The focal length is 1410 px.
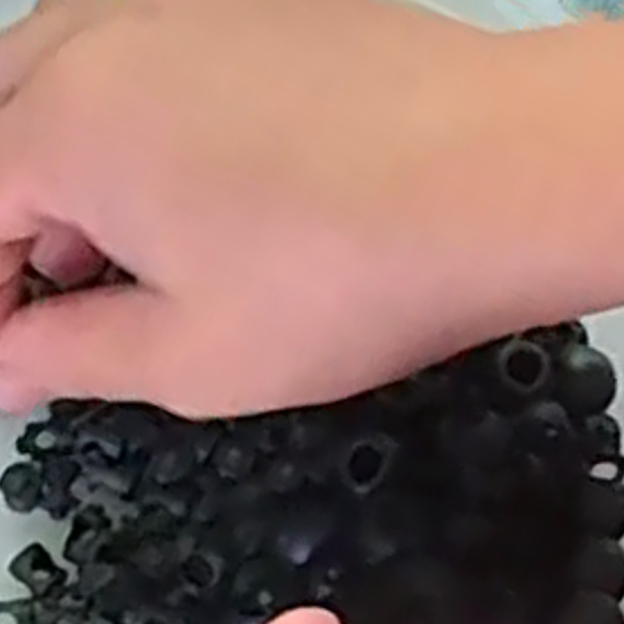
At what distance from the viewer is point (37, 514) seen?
30.4 centimetres

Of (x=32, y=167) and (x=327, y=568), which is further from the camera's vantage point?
(x=327, y=568)

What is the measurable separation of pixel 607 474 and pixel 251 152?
4.56 inches

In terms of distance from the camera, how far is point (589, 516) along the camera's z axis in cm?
29.0

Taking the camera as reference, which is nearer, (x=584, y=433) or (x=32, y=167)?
(x=32, y=167)

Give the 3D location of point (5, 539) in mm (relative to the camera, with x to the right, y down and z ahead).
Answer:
(-65, 48, 301)

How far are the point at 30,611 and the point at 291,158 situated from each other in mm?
120

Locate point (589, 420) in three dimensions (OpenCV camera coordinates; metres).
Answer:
(0.059, 0.023, 0.302)

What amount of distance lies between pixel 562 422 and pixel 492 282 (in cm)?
7.3

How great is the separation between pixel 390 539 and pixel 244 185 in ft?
0.279

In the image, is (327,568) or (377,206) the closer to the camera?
(377,206)

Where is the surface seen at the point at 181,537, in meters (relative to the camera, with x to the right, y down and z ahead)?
(-0.028, 0.048, 0.300)

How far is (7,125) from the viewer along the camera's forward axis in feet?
0.834

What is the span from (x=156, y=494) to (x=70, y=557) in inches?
0.87

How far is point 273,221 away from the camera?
9.24 inches

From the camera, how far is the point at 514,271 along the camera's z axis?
0.235 m

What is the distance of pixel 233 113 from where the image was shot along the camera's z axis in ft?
0.768

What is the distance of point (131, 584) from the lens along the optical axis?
0.964 feet

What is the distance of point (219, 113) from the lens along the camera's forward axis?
23.5 centimetres

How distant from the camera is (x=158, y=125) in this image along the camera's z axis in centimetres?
23.7
